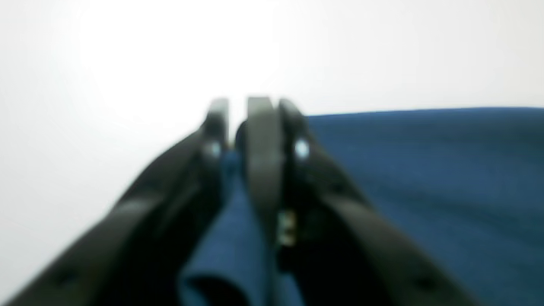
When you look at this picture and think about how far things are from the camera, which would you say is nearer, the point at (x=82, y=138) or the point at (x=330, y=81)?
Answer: the point at (x=82, y=138)
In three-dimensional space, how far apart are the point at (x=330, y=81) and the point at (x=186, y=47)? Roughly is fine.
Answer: around 51 millimeters
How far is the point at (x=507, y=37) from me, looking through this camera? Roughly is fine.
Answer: around 170 millimeters
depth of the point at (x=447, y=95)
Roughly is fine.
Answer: around 157 millimeters
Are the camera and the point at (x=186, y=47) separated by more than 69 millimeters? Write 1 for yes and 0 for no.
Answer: 1
